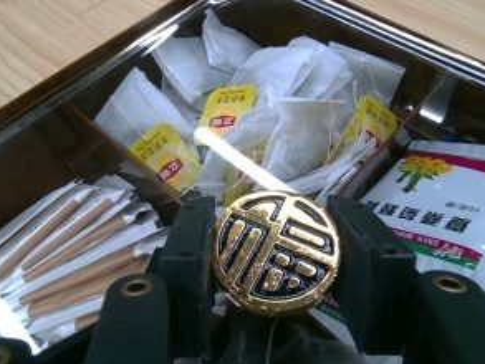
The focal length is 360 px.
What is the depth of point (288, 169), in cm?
15.0
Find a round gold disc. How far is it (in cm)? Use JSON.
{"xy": [273, 240], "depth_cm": 8.7}
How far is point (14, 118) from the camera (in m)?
0.153
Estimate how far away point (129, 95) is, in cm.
17.1
